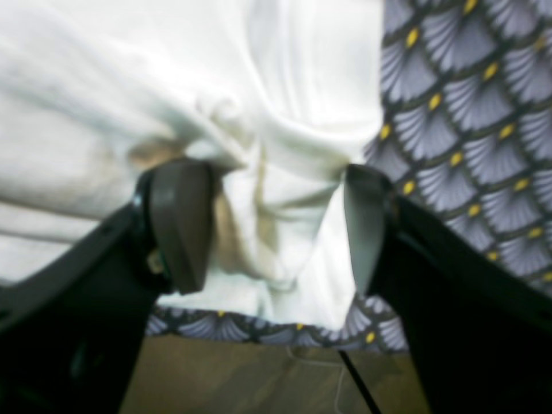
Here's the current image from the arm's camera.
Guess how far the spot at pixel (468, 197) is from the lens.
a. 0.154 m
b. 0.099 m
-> a.
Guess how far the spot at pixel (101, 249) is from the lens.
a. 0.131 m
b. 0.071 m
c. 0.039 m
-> b.
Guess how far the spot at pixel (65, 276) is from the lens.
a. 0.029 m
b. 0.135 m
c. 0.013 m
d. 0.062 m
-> d.
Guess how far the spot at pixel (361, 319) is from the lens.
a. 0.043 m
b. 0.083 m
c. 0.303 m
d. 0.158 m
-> d.
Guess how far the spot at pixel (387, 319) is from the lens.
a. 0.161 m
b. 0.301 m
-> a.
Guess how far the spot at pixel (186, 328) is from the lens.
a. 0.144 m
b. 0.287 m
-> a.
